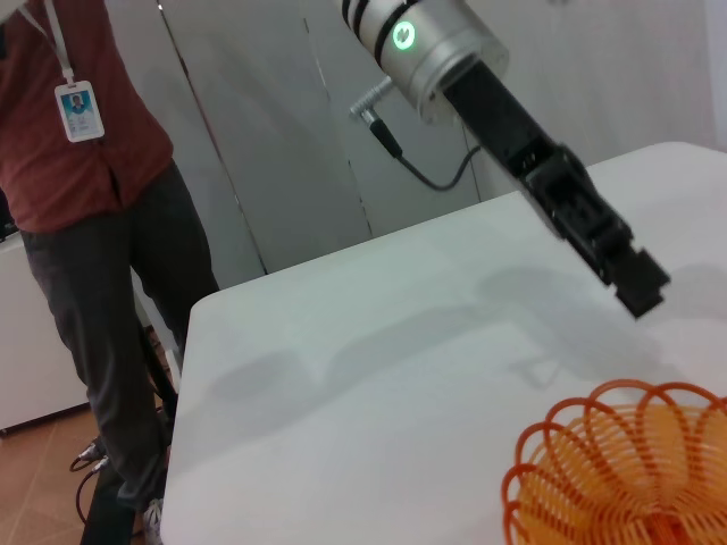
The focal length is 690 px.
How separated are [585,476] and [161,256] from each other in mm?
1130

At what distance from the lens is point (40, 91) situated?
41.73 inches

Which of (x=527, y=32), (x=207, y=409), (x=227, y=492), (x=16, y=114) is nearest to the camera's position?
(x=227, y=492)

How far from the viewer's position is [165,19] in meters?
1.75

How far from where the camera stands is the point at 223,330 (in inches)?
26.16

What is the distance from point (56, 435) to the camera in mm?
2036

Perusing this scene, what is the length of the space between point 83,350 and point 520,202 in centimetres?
86.1

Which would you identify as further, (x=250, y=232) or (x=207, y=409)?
(x=250, y=232)

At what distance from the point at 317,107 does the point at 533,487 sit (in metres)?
1.66

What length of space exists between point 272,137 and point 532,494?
168.4 cm

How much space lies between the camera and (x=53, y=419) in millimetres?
2132

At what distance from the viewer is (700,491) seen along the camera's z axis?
318mm

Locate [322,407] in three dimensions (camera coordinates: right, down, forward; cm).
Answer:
(-3.6, 9.7, 50.3)

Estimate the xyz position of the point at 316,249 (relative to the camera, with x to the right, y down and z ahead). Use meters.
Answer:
(-0.162, -0.076, 2.035)

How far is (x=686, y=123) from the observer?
2.779 ft

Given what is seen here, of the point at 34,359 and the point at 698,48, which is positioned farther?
the point at 34,359

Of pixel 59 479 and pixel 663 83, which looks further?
pixel 59 479

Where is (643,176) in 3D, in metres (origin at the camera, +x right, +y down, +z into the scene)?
(0.294, -0.106, 0.750)

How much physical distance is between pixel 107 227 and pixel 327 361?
0.78 meters

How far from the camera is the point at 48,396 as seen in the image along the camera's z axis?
2132mm

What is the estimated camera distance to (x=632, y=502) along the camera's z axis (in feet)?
1.05

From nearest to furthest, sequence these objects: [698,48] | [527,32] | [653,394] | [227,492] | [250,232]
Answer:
1. [653,394]
2. [227,492]
3. [698,48]
4. [527,32]
5. [250,232]

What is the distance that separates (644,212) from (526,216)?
11.8 cm
